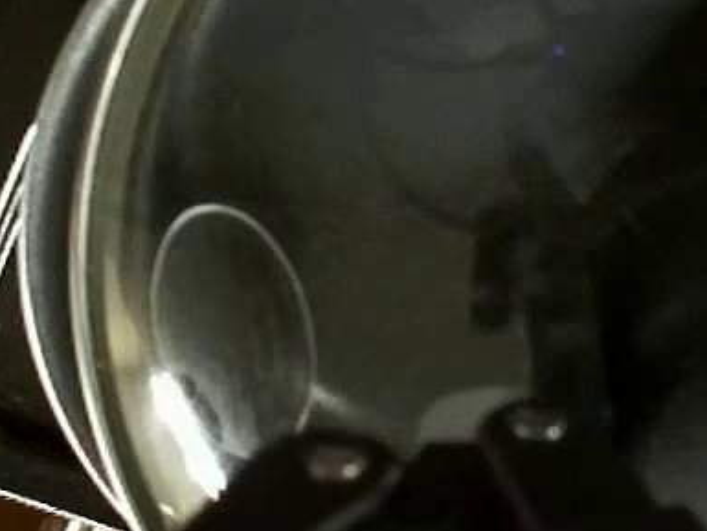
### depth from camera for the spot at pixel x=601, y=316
165 millimeters

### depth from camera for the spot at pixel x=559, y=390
133 millimeters

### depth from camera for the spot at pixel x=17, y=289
378 millimeters

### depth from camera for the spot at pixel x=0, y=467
396 millimeters

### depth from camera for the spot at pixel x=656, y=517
102 millimeters

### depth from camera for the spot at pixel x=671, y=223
167 millimeters

